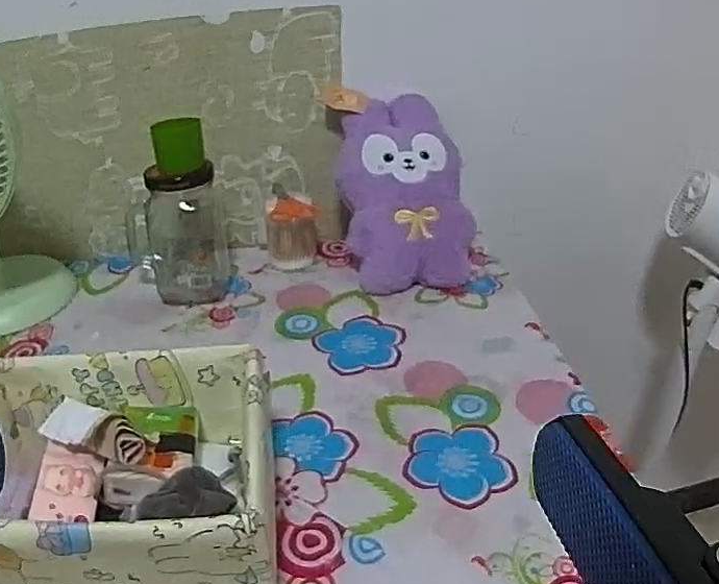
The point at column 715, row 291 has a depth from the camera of 72 centimetres.
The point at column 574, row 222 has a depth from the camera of 83 centimetres.
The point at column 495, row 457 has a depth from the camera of 45 centimetres.
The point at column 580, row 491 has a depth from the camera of 10 centimetres.
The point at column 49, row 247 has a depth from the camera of 74 centimetres.
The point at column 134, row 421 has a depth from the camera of 38 centimetres.
